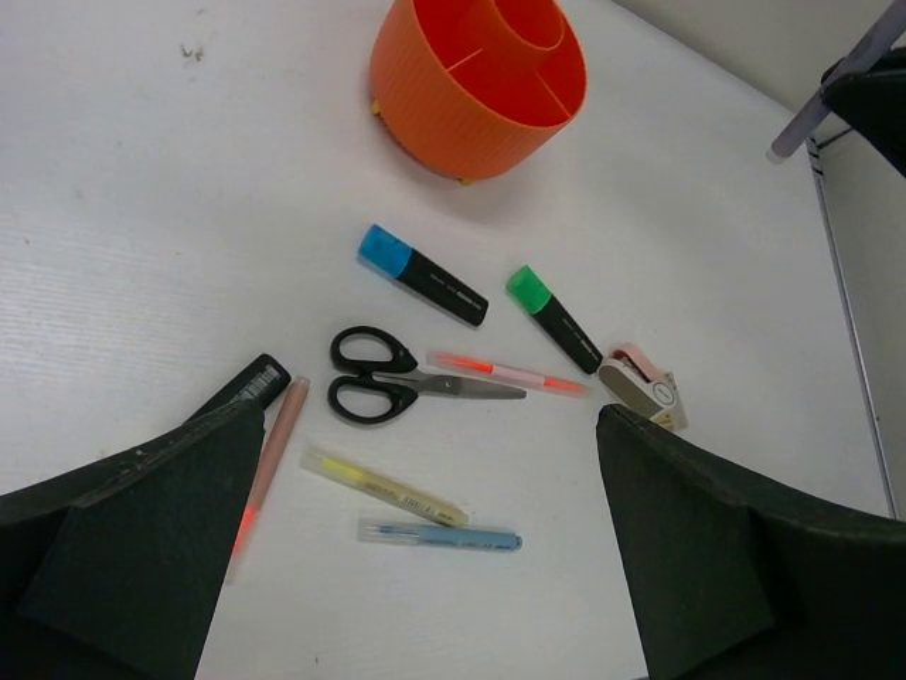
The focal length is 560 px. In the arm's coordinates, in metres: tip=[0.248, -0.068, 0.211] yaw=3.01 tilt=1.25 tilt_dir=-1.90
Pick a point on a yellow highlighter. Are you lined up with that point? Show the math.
Yellow highlighter: pixel (319, 461)
Where the gripper would land, going straight down: (256, 472)
Offset right in the picture: about 0.035 m
Offset up in the picture: about 0.009 m
Picture right, in the arm's axes = (cos(yaw), sin(yaw)) = (cos(3.01), sin(3.01)) = (-0.991, 0.131)
Picture up, in the arm's axes = (-sin(yaw), cos(yaw)) = (-0.131, -0.991)
Move = offset right * picture right + offset up * picture up = 0.035 * (-0.991, 0.131) + 0.009 * (-0.131, -0.991) = (-0.036, -0.004) m
Target = tip + move = (0.248, -0.068) + (-0.036, -0.004) = (0.212, -0.072) m
Distance to move = sqrt((-0.036)^2 + (-0.004)^2) = 0.036 m
Lined up (within 0.02 m)? 0.036 >= 0.02, so no
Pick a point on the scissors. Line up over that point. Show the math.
Scissors: pixel (401, 383)
Where the gripper would land, going straight down: (256, 472)
Offset right in the picture: about 0.087 m
Offset up in the picture: about 0.064 m
Picture right, in the arm's axes = (cos(yaw), sin(yaw)) = (cos(3.01), sin(3.01)) = (-0.991, 0.131)
Picture up, in the arm's axes = (-sin(yaw), cos(yaw)) = (-0.131, -0.991)
Move = offset right * picture right + offset up * picture up = 0.087 * (-0.991, 0.131) + 0.064 * (-0.131, -0.991) = (-0.095, -0.052) m
Target = tip + move = (0.248, -0.068) + (-0.095, -0.052) = (0.153, -0.120) m
Distance to move = sqrt((-0.095)^2 + (-0.052)^2) = 0.108 m
Lined up to begin with (within 0.02 m)? 0.108 >= 0.02, so no
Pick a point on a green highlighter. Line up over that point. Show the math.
Green highlighter: pixel (530, 291)
Where the gripper would land, going straight down: (256, 472)
Offset right in the picture: about 0.190 m
Offset up in the picture: about 0.150 m
Picture right, in the arm's axes = (cos(yaw), sin(yaw)) = (cos(3.01), sin(3.01)) = (-0.991, 0.131)
Picture up, in the arm's axes = (-sin(yaw), cos(yaw)) = (-0.131, -0.991)
Move = offset right * picture right + offset up * picture up = 0.190 * (-0.991, 0.131) + 0.150 * (-0.131, -0.991) = (-0.208, -0.124) m
Target = tip + move = (0.248, -0.068) + (-0.208, -0.124) = (0.040, -0.192) m
Distance to move = sqrt((-0.208)^2 + (-0.124)^2) = 0.242 m
Lined up to begin with (within 0.02 m)? 0.242 >= 0.02, so no
